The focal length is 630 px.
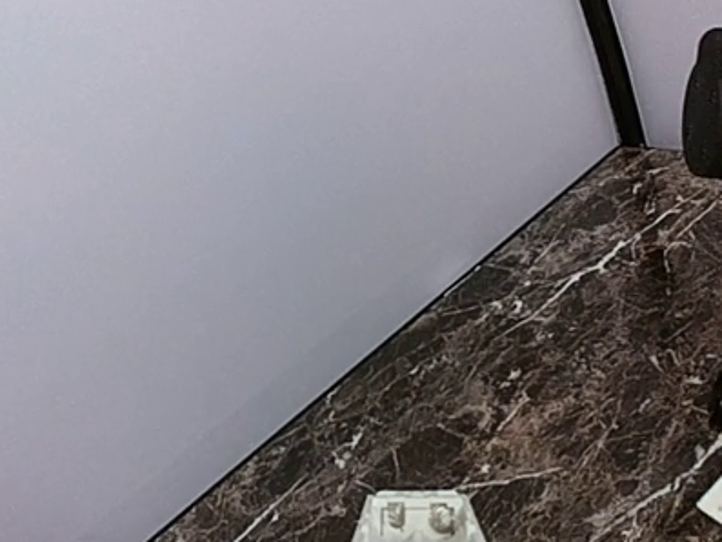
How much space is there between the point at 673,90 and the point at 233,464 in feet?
2.569

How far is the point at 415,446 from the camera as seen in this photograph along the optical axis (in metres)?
0.526

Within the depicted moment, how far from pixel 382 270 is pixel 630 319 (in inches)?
11.20

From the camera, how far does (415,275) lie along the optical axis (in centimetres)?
73.4

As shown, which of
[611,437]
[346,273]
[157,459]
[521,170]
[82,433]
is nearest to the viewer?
[611,437]

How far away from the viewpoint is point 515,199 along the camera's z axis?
0.805 metres

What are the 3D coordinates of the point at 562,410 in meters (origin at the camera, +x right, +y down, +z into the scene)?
(0.165, 0.113, 0.483)

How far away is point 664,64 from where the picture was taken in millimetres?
801

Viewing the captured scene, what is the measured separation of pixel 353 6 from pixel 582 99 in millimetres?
396

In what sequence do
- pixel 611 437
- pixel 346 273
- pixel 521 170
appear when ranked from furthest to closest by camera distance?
pixel 521 170 > pixel 346 273 > pixel 611 437

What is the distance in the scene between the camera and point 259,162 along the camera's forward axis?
611 mm

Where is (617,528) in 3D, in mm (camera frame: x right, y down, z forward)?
(171, 171, 368)

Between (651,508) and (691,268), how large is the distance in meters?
0.285

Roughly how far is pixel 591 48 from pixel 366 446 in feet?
2.191

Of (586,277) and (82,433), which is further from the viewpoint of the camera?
(586,277)

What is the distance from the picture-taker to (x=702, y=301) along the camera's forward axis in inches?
20.21

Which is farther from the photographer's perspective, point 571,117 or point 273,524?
point 571,117

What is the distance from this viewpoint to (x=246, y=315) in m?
0.628

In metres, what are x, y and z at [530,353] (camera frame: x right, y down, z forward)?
(0.157, 0.076, 0.562)

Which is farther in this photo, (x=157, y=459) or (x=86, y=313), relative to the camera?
(x=157, y=459)

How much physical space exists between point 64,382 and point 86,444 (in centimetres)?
6.6

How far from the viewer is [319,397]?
689mm

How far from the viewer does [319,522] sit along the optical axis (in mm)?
496
